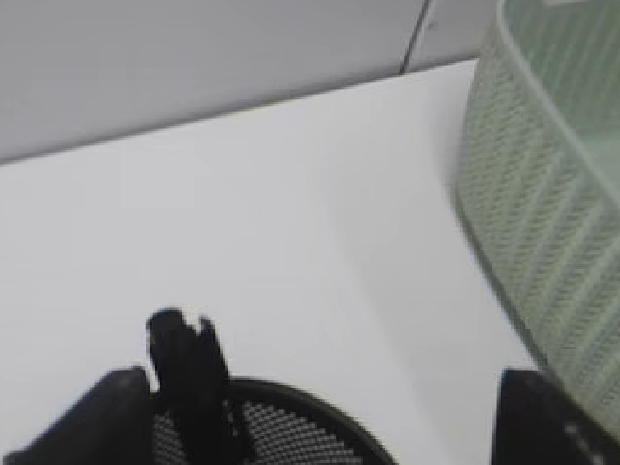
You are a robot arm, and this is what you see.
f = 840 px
dist the surface at (16, 38) to the surface at (348, 339)? Around 15.1 centimetres.
Depth of the surface at (443, 445) from the viewer? Around 28.0 centimetres.
For this image, determine the depth of the surface at (532, 22). Around 31.3 centimetres.
Between the surface at (598, 254) and the surface at (561, 367), what's closest to the camera? The surface at (598, 254).
10 centimetres — is the surface at (16, 38) closer than that to the camera? (Y/N) N.
Depth reading at the surface at (452, 331)? Around 30.7 centimetres.
Estimate the distance that separates the surface at (561, 367) and the surface at (452, 331). Around 4.0 centimetres.
In this picture, how far from the camera is the surface at (348, 339)? Around 29.7 centimetres.
